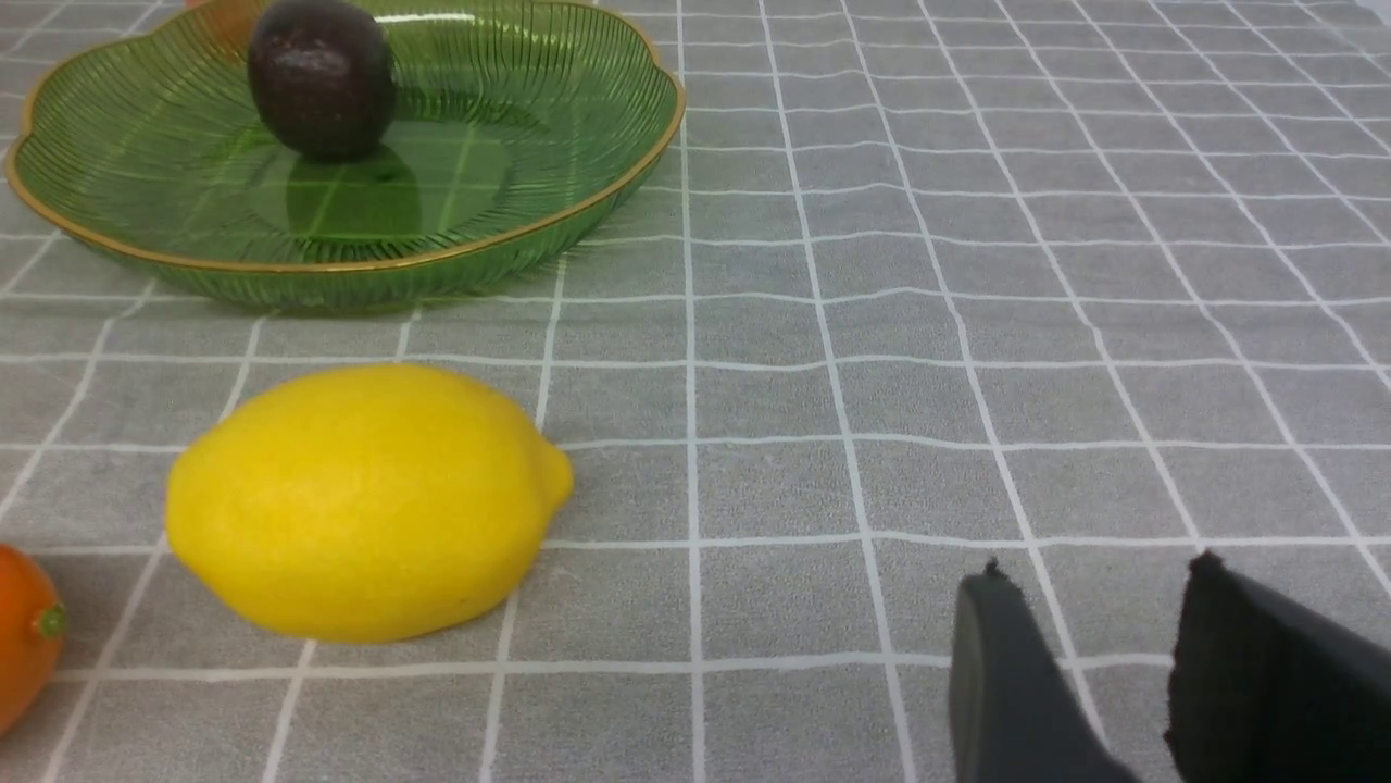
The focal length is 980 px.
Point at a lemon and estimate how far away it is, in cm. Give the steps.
Position in the image: (364, 498)
Endpoints: (368, 365), (368, 642)
Apparent size = 642 - 365 = 277 px
True size ≈ 6.4 cm
Distance from the camera = focal length · true size / apparent size = 980 · 6.4 / 277 = 22.6 cm
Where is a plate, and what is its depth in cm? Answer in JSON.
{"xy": [538, 94], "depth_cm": 44.9}
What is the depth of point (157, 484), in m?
0.28
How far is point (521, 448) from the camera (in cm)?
23.2
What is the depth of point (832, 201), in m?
0.41
